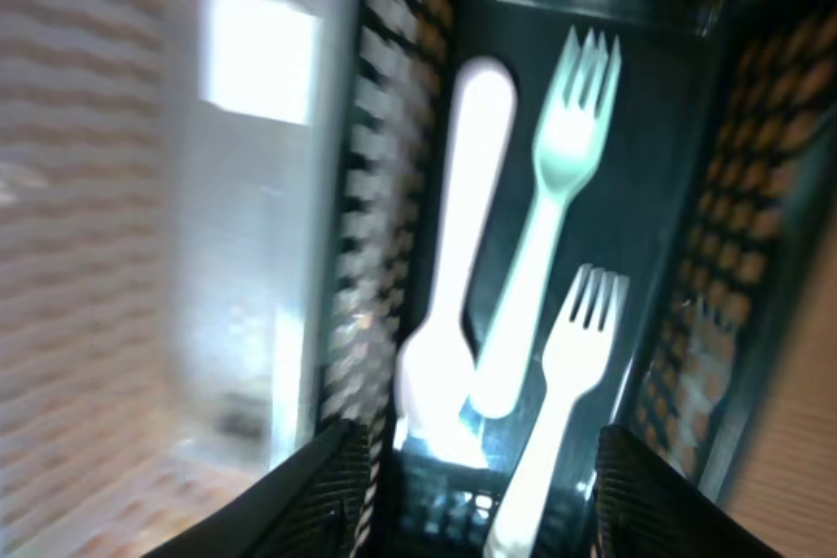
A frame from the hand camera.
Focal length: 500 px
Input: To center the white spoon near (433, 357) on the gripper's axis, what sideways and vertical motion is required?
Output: left: 2.1 cm; down: 5.3 cm
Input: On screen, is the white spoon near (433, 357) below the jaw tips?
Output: no
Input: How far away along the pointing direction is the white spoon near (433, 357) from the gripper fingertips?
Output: 11.5 cm
